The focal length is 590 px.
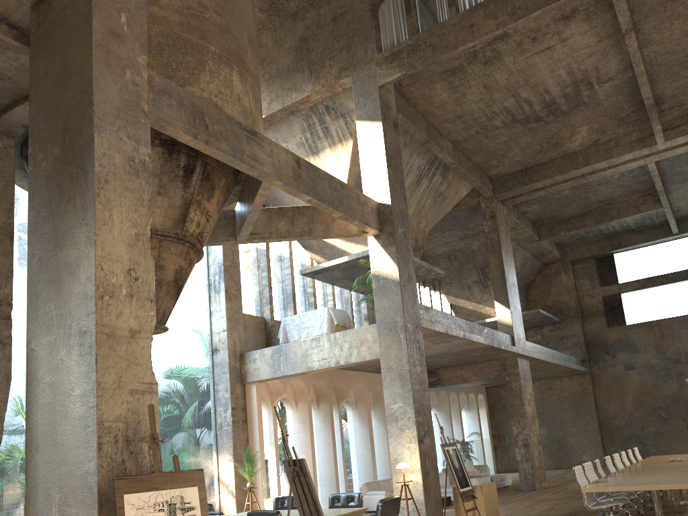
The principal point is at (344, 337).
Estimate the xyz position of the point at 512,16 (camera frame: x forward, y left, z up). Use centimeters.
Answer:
(1056, -302, 575)

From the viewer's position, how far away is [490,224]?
18.1 m

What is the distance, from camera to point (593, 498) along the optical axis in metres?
9.16

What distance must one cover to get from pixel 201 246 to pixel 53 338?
14.4ft

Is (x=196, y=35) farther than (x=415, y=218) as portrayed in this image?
No

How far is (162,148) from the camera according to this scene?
8.27m

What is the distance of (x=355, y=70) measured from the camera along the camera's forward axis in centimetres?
1241

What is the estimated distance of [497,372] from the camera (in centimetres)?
1750

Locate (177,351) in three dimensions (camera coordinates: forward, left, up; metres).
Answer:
(57.15, 16.16, -1.34)

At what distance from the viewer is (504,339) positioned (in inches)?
660

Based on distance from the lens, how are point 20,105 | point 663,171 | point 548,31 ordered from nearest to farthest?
1. point 20,105
2. point 548,31
3. point 663,171

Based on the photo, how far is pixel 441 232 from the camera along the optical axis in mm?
20831

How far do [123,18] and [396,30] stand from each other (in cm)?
798

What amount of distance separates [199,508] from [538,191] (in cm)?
1624

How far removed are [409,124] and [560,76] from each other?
11.4ft

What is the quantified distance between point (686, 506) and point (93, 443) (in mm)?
10668

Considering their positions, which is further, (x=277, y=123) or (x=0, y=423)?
(x=277, y=123)

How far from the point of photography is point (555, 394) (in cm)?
2535

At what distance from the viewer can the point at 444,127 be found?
15.0 metres

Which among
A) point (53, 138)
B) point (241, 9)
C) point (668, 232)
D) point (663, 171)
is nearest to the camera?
point (53, 138)

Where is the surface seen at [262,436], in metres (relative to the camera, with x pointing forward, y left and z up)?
(13.58, 1.88, -2.27)

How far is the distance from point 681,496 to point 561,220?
13.0 metres

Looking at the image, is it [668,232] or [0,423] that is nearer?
[0,423]
